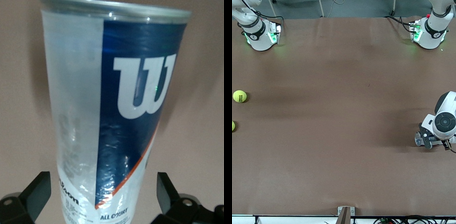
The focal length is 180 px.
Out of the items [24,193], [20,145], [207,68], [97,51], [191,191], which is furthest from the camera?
[191,191]

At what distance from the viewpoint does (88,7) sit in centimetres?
6.7

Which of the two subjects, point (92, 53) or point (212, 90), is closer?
point (92, 53)

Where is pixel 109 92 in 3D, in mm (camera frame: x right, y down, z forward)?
(-1, -9, 81)

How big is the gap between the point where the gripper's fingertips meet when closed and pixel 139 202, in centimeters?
10.7

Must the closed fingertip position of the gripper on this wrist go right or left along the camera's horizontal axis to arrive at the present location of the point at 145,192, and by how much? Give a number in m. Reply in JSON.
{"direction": "right", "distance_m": 0.051}

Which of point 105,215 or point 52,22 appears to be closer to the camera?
point 52,22

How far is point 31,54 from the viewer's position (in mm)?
143

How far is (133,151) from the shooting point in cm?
10.4

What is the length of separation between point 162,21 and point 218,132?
14.8 cm

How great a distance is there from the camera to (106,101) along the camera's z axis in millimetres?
84

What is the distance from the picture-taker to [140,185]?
0.456 feet

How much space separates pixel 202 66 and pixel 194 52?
14mm

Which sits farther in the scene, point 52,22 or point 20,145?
point 20,145

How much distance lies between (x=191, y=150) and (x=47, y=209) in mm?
211

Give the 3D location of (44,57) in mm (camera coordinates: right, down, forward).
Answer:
(-53, -43, 144)

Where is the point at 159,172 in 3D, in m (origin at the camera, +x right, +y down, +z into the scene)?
(0.039, 0.049, 0.146)

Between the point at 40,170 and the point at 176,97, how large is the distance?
171 mm

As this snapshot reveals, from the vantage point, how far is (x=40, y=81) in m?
0.15

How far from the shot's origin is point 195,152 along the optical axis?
0.632 feet

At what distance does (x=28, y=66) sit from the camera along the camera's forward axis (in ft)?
0.49

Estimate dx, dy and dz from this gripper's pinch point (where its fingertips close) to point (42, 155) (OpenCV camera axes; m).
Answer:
(-0.069, -0.016, 0.036)

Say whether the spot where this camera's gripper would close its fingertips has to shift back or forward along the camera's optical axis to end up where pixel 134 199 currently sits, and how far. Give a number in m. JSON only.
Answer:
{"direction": "back", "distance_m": 0.021}

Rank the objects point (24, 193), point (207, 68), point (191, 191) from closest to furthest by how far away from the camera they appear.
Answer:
1. point (24, 193)
2. point (207, 68)
3. point (191, 191)

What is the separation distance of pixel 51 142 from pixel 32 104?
4.6cm

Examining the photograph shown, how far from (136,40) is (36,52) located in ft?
0.33

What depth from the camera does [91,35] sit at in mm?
71
